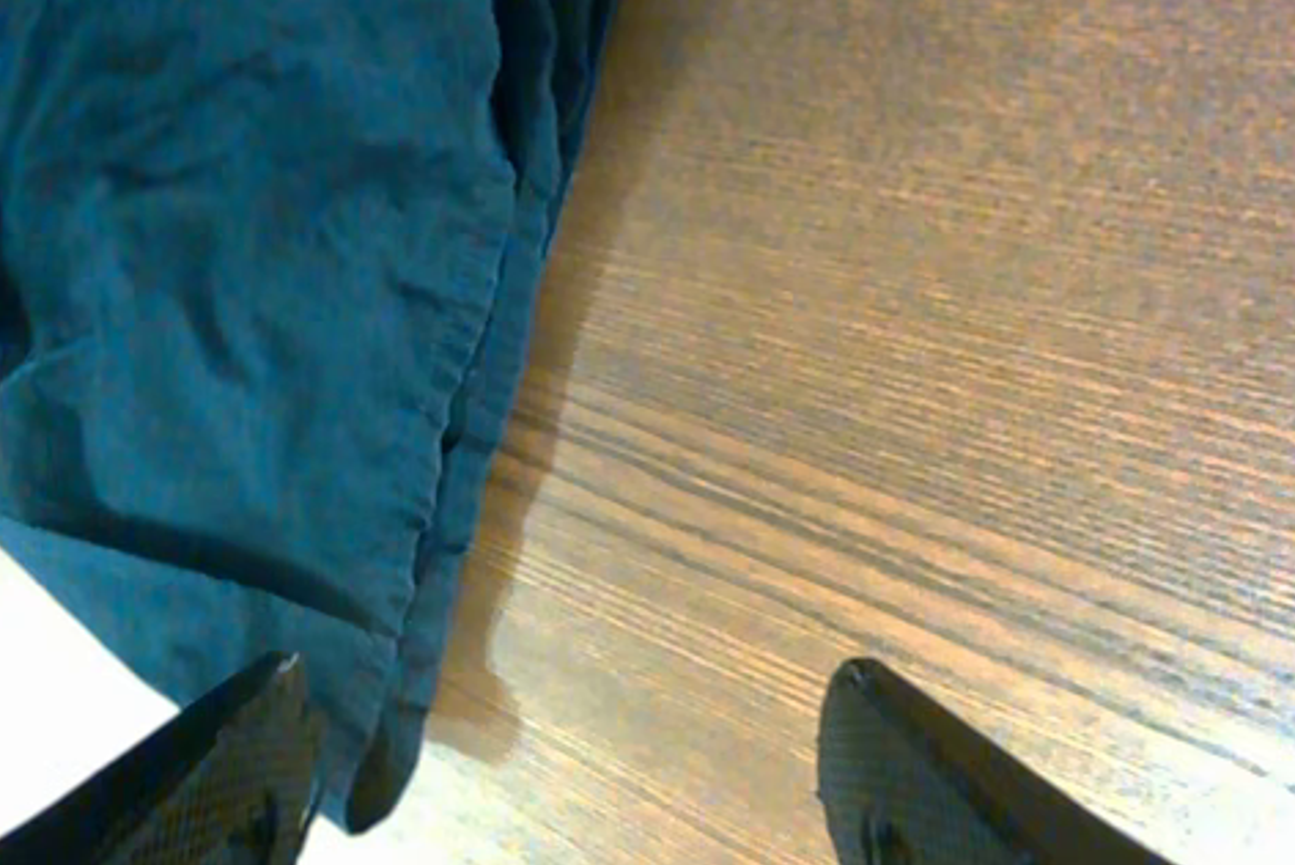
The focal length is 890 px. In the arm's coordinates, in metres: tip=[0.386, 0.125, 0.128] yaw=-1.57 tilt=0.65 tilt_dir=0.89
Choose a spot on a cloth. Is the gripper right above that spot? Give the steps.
Cloth: at (138, 133)
Going straight down, the gripper lands at: (860, 502)
Error right in the picture ≈ -0.260 m
Error up in the picture ≈ 0.114 m
Picture right, in the arm's axes = (cos(yaw), sin(yaw)) = (cos(-1.57), sin(-1.57)) = (0.001, -1.000)
Picture up, in the arm's axes = (-sin(yaw), cos(yaw)) = (1.000, 0.001)
Move = error right × picture right + error up × picture up = -0.260 × (0.001, -1.000) + 0.114 × (1.000, 0.001) = (0.114, 0.260) m
New position = tip + move = (0.386, 0.125) + (0.114, 0.260) = (0.500, 0.385) m
Distance to move = √(0.114² + 0.260²) = 0.284 m
Lined up (within 0.02 m)? 0.284 ≥ 0.02, so no
